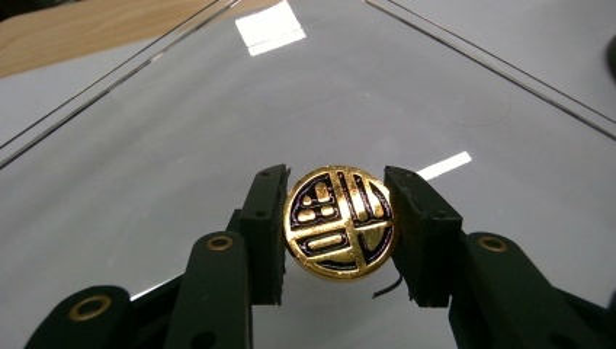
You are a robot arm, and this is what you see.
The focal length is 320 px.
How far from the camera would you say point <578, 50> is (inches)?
8.4 inches
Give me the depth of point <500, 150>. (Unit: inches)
6.9 inches
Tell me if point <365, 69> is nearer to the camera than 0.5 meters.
yes
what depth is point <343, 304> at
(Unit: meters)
0.137 meters
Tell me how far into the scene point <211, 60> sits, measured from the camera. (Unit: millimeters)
199 millimeters
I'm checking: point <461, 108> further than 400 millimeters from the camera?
no
